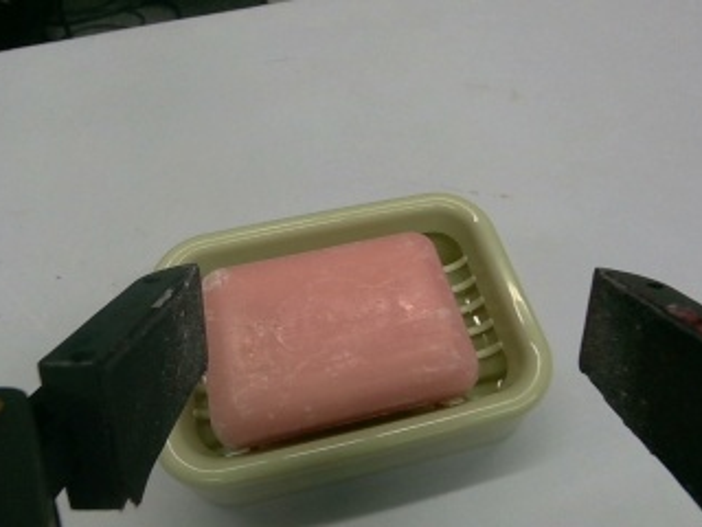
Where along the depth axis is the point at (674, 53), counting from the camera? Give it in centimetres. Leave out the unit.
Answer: 27.4
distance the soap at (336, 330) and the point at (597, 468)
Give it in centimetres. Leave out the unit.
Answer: 10.3
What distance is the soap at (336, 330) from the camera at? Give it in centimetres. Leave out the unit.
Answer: 13.7
